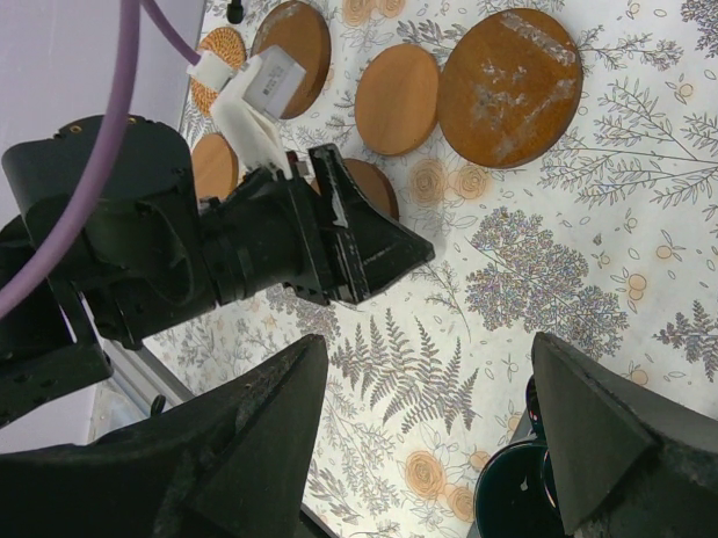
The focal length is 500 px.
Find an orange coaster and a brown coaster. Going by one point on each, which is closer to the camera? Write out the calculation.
Orange coaster: pixel (397, 84), depth ≈ 40.9 cm
Brown coaster: pixel (514, 75), depth ≈ 34.6 cm
Compare the depths: 34.6 < 40.9
Answer: brown coaster
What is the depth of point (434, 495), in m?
0.405
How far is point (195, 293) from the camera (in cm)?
27.0
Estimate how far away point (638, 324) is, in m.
0.315
